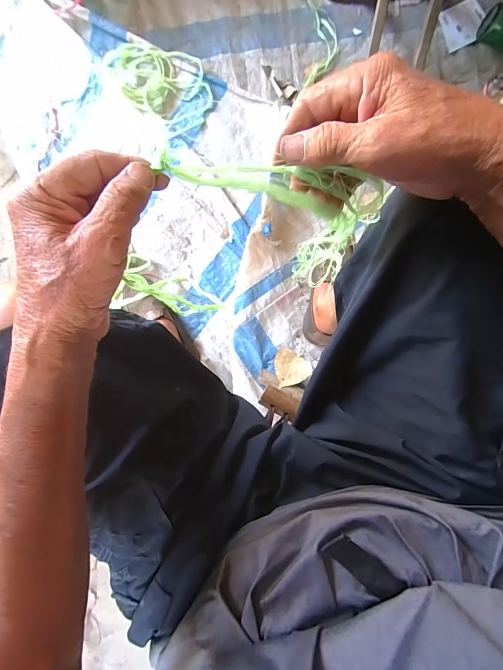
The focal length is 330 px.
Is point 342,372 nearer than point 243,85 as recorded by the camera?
Yes

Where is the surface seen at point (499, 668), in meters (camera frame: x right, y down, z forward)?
(0.142, 0.192, 0.188)

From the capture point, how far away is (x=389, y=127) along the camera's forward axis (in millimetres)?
198

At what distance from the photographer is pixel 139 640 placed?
338 millimetres

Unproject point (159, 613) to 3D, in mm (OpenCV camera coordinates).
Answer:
(-89, 271, 319)

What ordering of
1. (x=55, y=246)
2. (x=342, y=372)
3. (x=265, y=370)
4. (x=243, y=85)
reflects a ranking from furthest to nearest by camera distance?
(x=243, y=85) > (x=265, y=370) > (x=342, y=372) > (x=55, y=246)

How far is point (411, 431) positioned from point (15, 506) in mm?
339

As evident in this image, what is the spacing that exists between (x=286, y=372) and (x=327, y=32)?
89.3 cm

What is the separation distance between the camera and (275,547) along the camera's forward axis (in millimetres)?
283

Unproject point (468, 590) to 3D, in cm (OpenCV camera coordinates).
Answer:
(16.5, 19.5, 25.0)

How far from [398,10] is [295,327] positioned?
88.6 cm

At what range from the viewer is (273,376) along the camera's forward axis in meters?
0.765

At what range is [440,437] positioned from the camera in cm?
32.0

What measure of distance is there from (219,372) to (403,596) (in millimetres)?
594

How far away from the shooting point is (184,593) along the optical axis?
0.324 metres

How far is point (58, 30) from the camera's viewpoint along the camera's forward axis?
865 millimetres

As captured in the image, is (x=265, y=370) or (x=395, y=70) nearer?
(x=395, y=70)

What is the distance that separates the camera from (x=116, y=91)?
84.7 cm

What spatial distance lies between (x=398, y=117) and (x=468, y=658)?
0.327 meters

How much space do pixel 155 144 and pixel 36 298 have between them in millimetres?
818

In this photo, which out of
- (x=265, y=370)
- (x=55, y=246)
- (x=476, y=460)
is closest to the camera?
(x=55, y=246)

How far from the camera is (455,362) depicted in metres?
0.291

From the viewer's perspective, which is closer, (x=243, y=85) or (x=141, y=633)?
(x=141, y=633)
